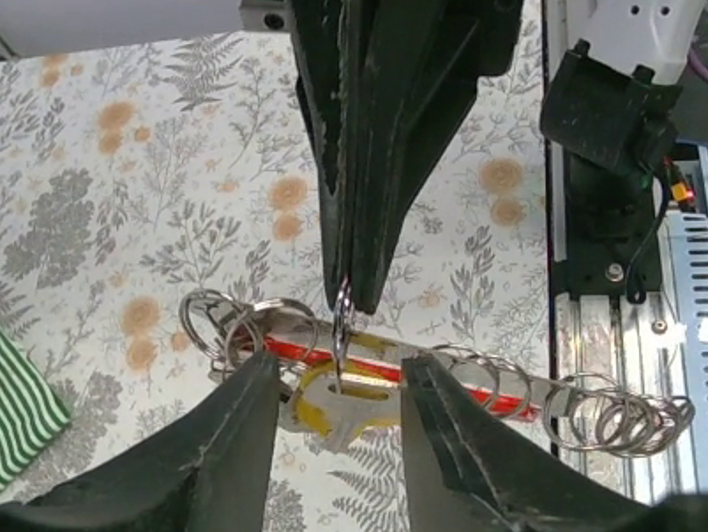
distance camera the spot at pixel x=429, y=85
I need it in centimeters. 16.4
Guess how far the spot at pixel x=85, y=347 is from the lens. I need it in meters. 0.636
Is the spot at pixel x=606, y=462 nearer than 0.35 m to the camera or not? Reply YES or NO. NO
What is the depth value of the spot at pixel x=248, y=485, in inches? 4.4
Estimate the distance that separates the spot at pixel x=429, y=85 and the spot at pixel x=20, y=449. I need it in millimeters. 559
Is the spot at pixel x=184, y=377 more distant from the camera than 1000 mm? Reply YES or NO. NO
